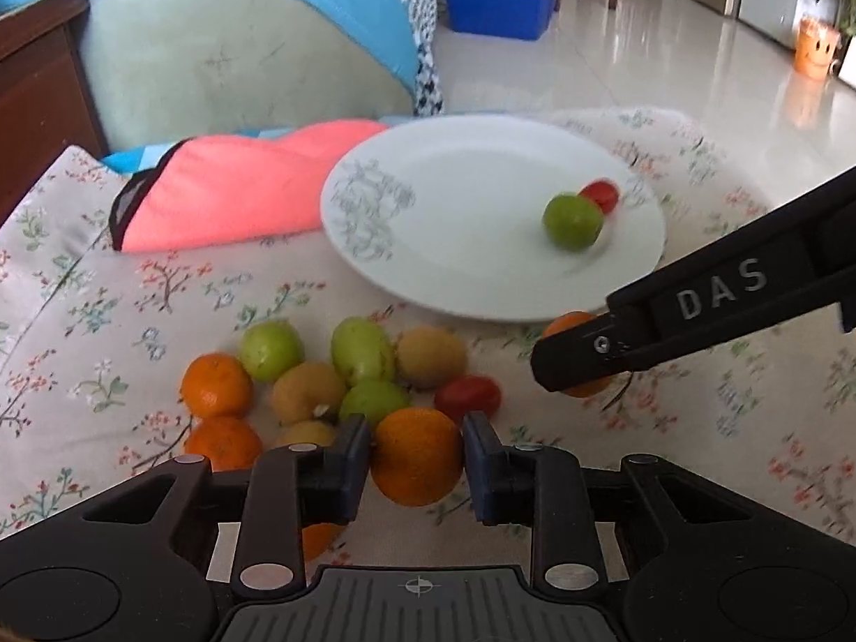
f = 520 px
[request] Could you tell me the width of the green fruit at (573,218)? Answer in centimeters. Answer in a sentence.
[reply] A gripper closing on the green fruit at (573,218) needs an opening of about 3.2 centimeters.
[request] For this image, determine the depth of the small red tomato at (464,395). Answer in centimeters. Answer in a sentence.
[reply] The distance between the lens and the small red tomato at (464,395) is 20.3 centimeters.
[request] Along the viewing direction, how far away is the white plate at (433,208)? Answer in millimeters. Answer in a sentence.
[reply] The white plate at (433,208) has a depth from the camera of 312 millimeters.
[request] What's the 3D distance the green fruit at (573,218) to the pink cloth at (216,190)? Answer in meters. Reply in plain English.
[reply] Straight-line distance, the green fruit at (573,218) to the pink cloth at (216,190): 0.219 meters.
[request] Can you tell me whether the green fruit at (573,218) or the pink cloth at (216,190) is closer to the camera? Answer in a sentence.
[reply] Of the two, the green fruit at (573,218) and the pink cloth at (216,190), the one nearest the camera is the green fruit.
